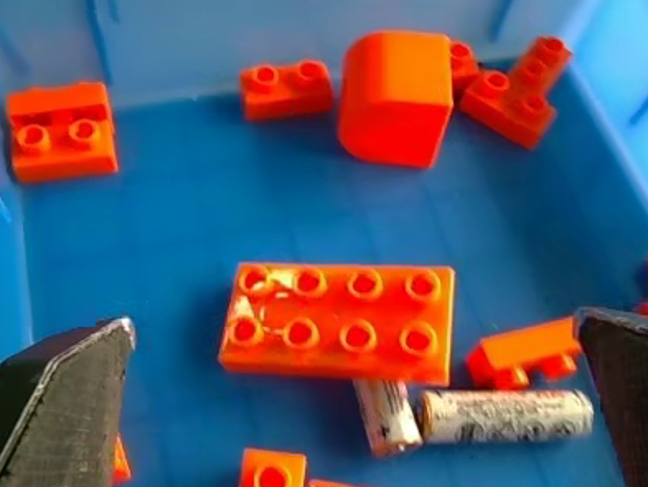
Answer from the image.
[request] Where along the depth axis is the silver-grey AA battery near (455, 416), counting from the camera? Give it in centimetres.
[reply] Roughly 17.6 centimetres.
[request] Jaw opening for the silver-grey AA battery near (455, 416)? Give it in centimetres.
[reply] Approximately 1.3 centimetres.
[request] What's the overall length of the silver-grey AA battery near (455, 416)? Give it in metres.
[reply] About 0.049 metres, I think.
